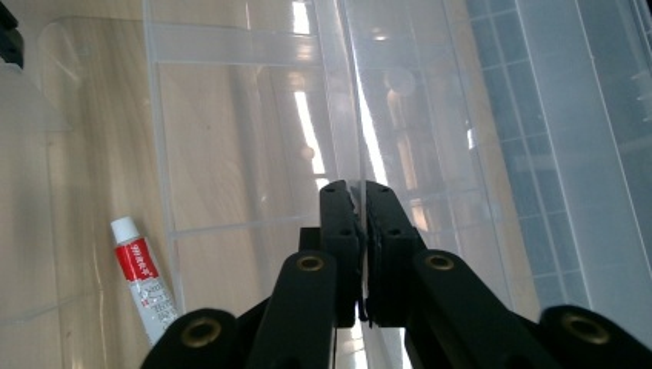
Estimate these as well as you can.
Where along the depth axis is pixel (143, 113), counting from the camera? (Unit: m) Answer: 0.266 m
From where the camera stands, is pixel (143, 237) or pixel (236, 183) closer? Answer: pixel (143, 237)
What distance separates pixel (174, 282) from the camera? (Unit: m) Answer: 0.247 m
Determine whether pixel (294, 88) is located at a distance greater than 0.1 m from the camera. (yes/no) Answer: yes
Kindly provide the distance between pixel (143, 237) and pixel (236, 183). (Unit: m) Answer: 0.080 m
